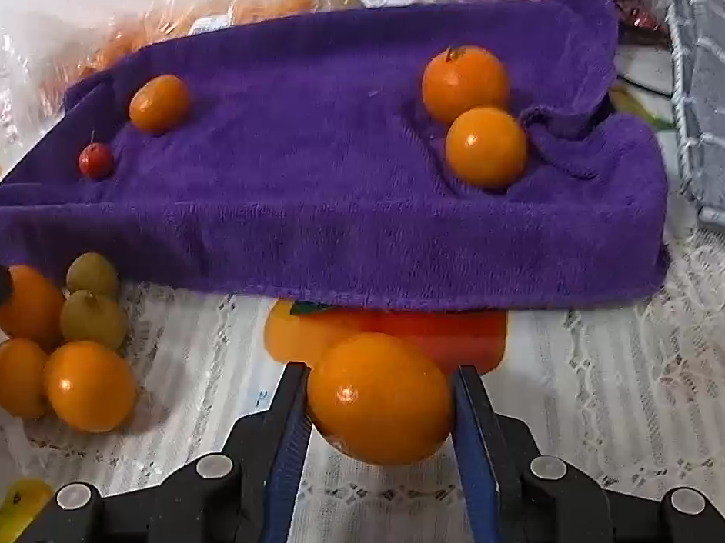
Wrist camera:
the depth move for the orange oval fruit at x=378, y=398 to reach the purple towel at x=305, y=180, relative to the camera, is farther
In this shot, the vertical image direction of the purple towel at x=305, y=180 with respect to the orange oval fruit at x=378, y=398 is up.
